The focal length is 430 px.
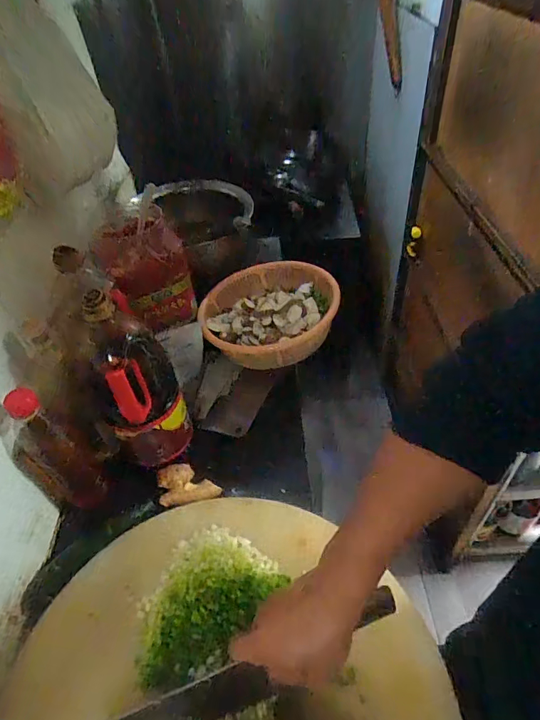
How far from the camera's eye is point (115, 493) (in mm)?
594

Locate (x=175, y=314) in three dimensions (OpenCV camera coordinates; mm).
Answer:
(-157, -77, 723)

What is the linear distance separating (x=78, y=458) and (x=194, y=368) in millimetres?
222

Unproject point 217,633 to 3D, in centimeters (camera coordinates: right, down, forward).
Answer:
(-5.4, 28.2, 44.7)

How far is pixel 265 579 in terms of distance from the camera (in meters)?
0.494

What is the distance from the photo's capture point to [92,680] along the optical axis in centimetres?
45.3

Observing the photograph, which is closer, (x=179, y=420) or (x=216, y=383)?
(x=179, y=420)

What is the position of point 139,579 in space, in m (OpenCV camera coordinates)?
(-0.156, 0.263, 0.519)

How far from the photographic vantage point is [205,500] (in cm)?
58.5

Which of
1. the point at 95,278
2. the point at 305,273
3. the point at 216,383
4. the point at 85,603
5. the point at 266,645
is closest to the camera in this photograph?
the point at 266,645

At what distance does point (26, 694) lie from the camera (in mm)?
446

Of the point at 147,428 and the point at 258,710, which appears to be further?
the point at 147,428

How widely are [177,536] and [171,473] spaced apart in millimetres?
97

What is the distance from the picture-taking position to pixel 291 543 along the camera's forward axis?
0.532m

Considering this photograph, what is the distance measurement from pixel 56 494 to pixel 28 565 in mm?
85

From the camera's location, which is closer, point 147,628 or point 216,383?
point 147,628

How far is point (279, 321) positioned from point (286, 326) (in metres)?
0.015

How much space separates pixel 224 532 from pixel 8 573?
0.256 meters

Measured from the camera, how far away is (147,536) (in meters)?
0.551

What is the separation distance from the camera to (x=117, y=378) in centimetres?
50.9

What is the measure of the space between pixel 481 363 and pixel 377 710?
54.2cm

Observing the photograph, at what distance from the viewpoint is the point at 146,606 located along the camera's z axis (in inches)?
19.43

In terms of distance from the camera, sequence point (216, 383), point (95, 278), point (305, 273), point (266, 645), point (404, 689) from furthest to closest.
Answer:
point (305, 273) → point (216, 383) → point (95, 278) → point (404, 689) → point (266, 645)
